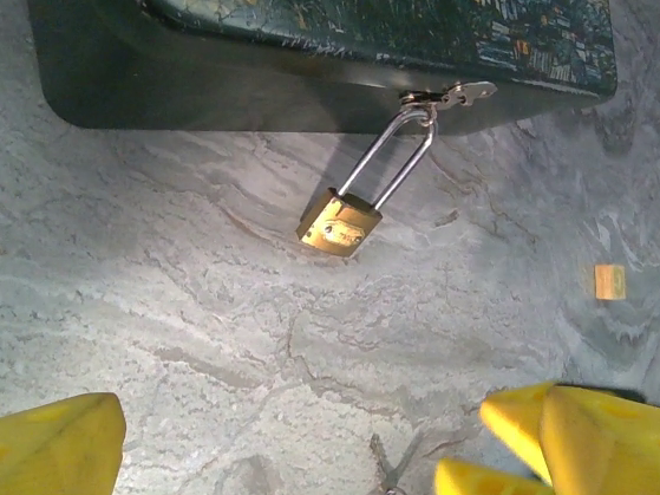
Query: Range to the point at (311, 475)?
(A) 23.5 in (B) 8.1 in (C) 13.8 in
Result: B
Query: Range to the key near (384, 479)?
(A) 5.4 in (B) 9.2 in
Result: B
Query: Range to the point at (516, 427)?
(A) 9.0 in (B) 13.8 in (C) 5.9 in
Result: A
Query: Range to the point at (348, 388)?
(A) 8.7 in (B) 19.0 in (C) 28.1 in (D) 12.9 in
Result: A
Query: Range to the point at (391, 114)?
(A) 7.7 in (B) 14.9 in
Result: A
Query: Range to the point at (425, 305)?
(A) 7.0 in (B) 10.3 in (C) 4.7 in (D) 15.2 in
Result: B
